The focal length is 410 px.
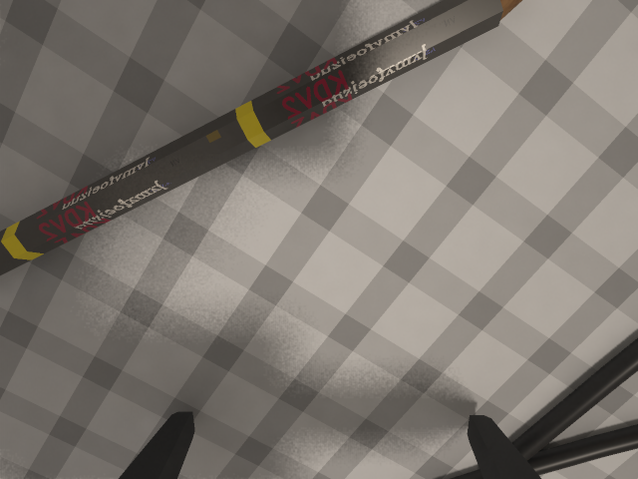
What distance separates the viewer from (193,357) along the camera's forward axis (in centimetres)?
9.7

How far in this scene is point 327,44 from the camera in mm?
75

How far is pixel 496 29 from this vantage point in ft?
0.24

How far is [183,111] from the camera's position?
0.08 m

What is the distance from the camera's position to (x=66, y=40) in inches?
2.95

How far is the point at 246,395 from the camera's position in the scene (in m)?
0.10

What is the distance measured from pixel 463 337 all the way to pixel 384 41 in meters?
0.07

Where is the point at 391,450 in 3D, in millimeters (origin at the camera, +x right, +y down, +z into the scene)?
(19, 55, 106)

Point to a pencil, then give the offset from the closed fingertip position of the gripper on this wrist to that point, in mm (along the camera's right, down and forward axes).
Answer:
(253, 125), offset (-14, -65, -27)

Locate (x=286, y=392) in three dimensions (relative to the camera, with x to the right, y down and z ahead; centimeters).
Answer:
(-0.8, 3.7, 10.0)

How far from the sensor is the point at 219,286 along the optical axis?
0.298 ft

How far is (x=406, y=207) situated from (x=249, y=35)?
44 millimetres

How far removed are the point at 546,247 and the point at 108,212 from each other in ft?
0.29

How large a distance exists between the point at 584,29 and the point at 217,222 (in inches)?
3.08

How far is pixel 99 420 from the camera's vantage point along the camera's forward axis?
10.3 cm
